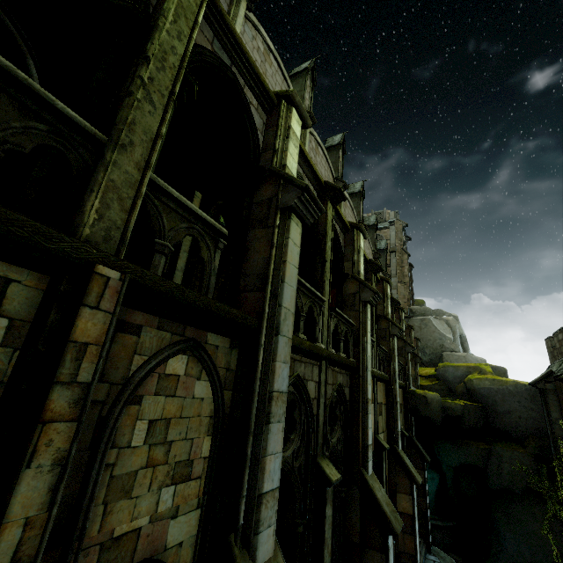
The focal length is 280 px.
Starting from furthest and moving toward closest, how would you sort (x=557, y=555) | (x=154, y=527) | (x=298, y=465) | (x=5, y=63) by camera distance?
(x=557, y=555) > (x=298, y=465) > (x=154, y=527) > (x=5, y=63)

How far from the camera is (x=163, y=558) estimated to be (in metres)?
3.12

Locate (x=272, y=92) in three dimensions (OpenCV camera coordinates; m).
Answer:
(-0.22, -4.41, 6.59)

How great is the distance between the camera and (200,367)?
3.84m

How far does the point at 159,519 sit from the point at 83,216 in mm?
3317

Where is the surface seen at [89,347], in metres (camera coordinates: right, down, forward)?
(-1.66, 0.57, 2.43)

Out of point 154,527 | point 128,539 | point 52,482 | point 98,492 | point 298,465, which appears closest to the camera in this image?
point 52,482

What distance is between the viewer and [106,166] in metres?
2.85

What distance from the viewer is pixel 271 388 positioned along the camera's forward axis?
436 centimetres

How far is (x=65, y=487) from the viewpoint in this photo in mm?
2408

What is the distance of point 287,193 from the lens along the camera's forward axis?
214 inches

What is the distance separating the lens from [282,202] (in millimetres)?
5402

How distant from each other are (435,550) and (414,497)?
7728mm

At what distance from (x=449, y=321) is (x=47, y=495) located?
4100 cm

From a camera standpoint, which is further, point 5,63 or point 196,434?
point 196,434

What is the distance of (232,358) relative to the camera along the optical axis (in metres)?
4.43

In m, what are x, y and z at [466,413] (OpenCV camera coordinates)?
(13.49, 9.64, 20.50)

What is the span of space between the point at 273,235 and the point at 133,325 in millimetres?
2900

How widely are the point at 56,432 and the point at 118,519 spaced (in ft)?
4.30

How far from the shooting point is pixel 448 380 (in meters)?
24.5

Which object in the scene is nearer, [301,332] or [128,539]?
[128,539]

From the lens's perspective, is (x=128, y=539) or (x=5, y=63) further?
(x=128, y=539)

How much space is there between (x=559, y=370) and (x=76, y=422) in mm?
24425
